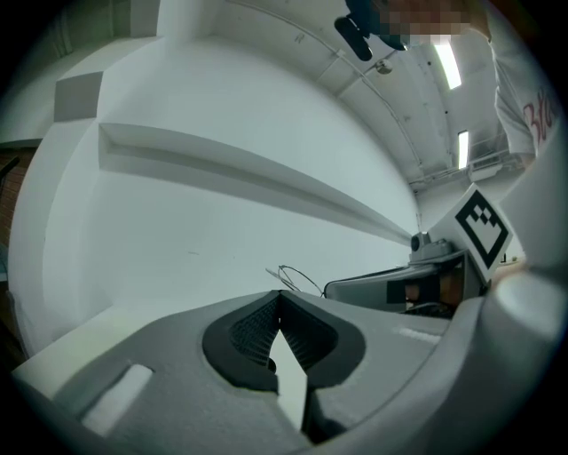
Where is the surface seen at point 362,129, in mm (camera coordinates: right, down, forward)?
(1112, -1360, 1487)

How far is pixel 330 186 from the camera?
74.9 cm

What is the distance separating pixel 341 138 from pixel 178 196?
127.5 centimetres

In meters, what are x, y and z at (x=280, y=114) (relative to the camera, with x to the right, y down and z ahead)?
(-0.022, -0.676, 0.674)

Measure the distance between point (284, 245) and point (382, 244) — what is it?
136.4cm

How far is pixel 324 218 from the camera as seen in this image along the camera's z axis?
0.906m

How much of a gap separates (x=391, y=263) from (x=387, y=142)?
7.336ft

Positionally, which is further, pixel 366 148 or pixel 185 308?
pixel 366 148

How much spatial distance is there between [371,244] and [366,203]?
50.7cm

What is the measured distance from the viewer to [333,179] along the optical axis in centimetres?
78.3

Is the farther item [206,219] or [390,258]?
[390,258]

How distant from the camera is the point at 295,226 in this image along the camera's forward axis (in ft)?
2.520

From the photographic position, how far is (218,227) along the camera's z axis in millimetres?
560

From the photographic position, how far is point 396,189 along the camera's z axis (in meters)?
1.696

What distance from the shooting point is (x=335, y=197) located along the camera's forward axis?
2.910 feet

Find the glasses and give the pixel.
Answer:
[299, 278]

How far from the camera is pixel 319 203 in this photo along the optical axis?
2.981 ft

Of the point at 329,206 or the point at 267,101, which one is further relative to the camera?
the point at 329,206
